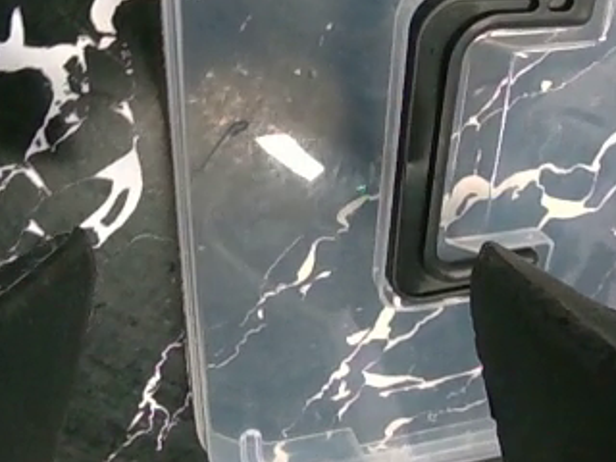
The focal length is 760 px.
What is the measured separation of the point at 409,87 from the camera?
17.8 cm

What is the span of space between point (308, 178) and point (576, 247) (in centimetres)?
8.9

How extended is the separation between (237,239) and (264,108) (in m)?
0.037

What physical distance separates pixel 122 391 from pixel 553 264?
0.129 meters

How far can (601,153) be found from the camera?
20.6 centimetres

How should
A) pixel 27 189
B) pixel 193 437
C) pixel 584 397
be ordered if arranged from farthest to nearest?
pixel 193 437 > pixel 27 189 > pixel 584 397

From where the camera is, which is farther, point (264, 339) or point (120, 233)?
point (264, 339)

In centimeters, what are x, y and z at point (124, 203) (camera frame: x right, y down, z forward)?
(-4.3, -0.7, 17.7)

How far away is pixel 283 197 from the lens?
0.187 metres

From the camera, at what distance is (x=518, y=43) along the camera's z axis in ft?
0.588

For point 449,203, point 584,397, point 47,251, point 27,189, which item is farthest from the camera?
point 449,203

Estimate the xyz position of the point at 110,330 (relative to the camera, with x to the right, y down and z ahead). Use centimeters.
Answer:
(-5.1, 2.5, 19.8)

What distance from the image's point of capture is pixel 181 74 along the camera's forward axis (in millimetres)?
162

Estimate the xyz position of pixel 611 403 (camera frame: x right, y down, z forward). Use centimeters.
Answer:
(3.4, 1.9, 8.7)

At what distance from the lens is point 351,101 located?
177mm

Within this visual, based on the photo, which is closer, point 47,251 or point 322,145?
point 47,251

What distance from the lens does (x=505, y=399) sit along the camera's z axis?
12.8 centimetres

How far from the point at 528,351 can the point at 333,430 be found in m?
0.139

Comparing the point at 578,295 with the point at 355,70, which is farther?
the point at 355,70

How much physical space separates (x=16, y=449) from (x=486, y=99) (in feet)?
0.430

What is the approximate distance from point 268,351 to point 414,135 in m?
0.075

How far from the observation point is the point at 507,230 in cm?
21.4

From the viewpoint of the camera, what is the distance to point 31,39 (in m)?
0.149
